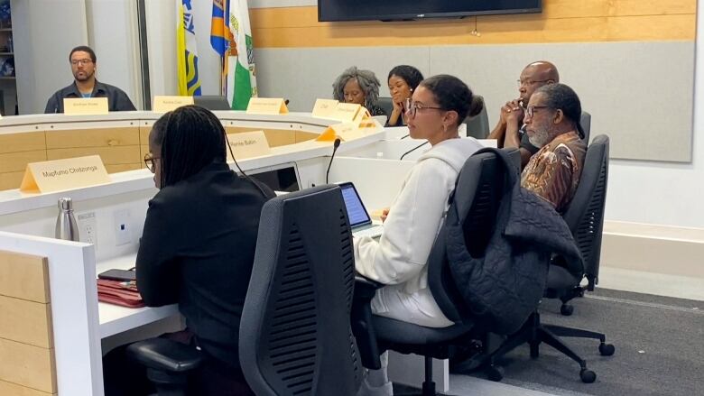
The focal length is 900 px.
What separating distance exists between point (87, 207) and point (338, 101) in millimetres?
2675

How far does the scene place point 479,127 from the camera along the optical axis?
16.0 ft

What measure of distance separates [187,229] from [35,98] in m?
5.97

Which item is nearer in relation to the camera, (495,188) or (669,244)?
(495,188)

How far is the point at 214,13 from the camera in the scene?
6.91 metres

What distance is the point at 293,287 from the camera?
1.98 m

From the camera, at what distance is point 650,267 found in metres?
4.85

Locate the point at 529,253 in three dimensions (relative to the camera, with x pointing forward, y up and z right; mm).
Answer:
(2580, -157, 506)

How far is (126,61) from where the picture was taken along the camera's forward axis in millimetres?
7141

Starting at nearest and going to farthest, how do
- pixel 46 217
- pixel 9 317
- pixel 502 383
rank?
pixel 9 317 → pixel 46 217 → pixel 502 383

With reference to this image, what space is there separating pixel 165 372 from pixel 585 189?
5.79 ft

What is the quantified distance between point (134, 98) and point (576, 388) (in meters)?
4.90

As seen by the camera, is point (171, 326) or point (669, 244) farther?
point (669, 244)

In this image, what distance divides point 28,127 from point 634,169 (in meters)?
3.51

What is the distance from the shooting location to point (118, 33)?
7168 mm

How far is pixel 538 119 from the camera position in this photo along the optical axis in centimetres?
334

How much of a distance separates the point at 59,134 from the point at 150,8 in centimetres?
225

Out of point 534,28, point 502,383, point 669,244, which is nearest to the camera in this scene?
point 502,383

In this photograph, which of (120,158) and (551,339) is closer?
(551,339)

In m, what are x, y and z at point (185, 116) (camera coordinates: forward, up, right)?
(2.13, 0.19, -0.39)

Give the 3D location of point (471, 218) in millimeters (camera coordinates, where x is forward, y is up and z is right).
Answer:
(2504, -57, 331)

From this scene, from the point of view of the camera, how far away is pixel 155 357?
6.56 feet

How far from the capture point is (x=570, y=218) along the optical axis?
125 inches
